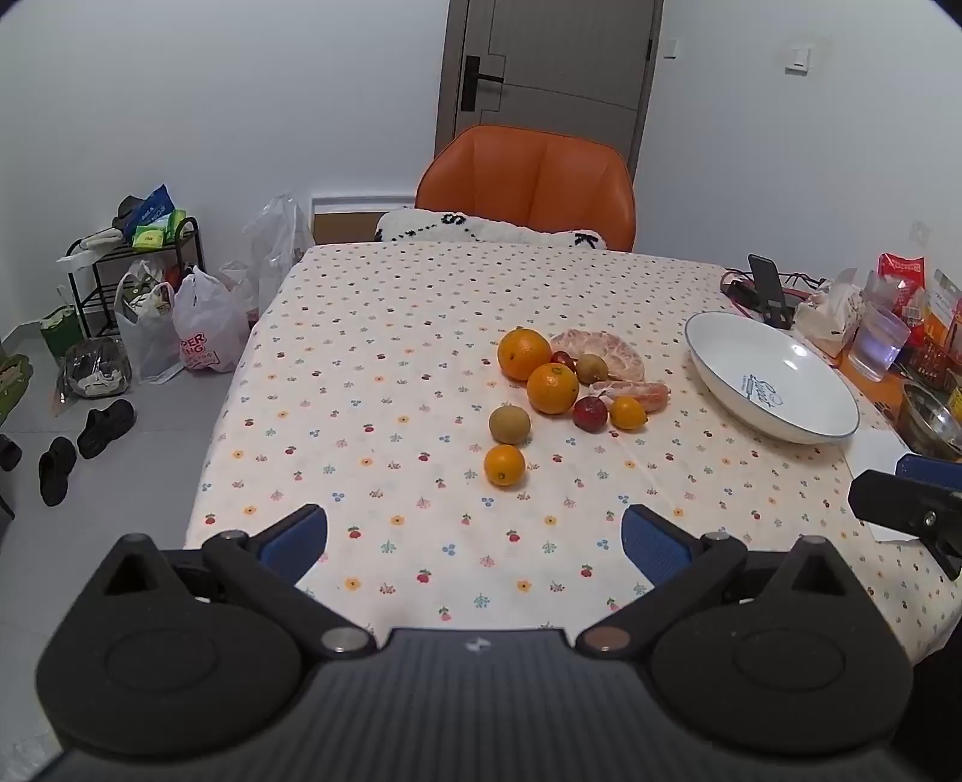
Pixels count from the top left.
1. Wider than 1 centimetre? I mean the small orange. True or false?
True
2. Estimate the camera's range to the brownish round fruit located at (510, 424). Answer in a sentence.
It's 29.5 centimetres away.
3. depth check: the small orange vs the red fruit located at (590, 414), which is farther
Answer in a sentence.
The red fruit is more distant.
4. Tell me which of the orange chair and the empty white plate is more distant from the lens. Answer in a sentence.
It would be the orange chair.
